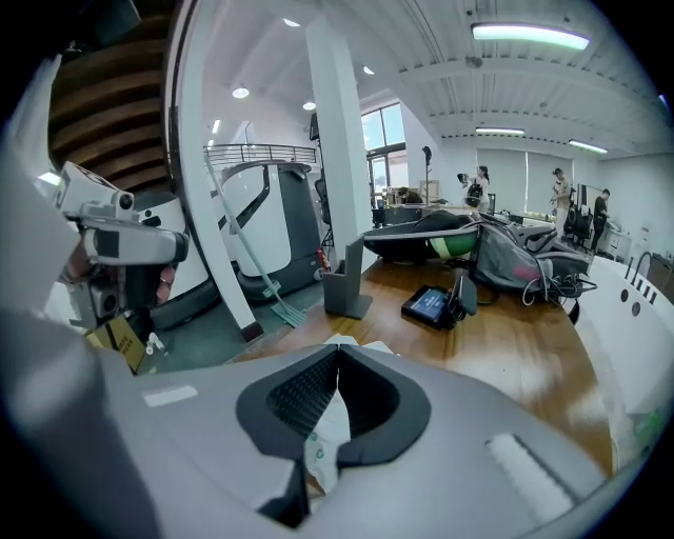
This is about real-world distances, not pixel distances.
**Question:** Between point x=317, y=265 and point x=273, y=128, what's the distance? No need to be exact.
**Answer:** 6.5 m.

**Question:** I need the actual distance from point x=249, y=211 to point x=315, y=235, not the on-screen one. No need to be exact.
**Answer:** 0.6 m.

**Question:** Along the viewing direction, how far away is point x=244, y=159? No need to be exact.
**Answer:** 4.5 m.

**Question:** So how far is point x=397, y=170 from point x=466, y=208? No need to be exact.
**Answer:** 3.7 m.

